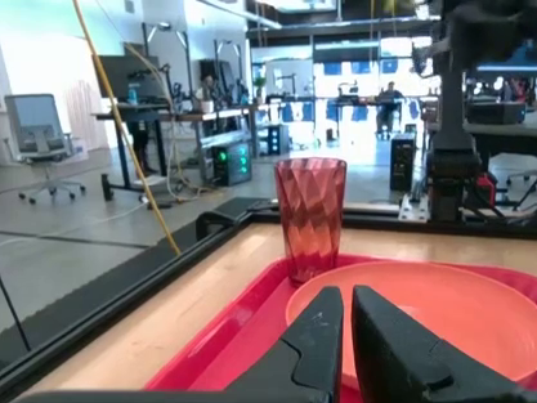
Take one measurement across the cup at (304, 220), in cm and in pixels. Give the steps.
True span: about 7.5 cm
Opposite edges: (281, 220), (341, 220)
Apparent span = 341 - 281 = 60 px
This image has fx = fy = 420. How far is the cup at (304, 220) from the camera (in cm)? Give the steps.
Distance from the camera = focal length * true span / apparent span = 420 * 7.5 / 60 = 52.5 cm
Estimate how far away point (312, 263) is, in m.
0.530
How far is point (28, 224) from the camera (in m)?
3.460
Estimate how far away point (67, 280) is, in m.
2.435
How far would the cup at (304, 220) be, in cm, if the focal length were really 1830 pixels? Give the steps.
Distance from the camera = focal length * true span / apparent span = 1830 * 7.5 / 60 = 228.8 cm
